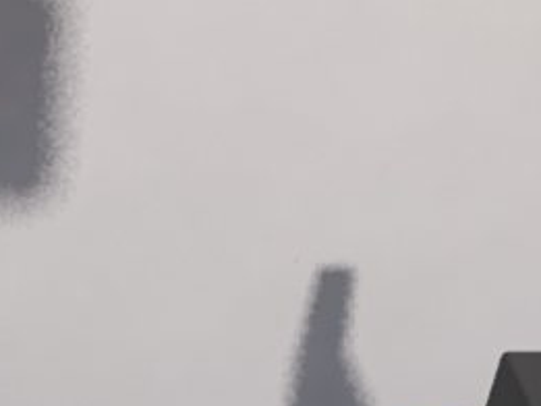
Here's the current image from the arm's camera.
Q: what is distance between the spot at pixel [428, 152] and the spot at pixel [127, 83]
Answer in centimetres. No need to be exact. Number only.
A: 6
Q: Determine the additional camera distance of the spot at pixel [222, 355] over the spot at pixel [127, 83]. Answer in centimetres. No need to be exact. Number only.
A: 4
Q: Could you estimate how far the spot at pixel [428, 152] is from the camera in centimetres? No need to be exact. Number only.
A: 19
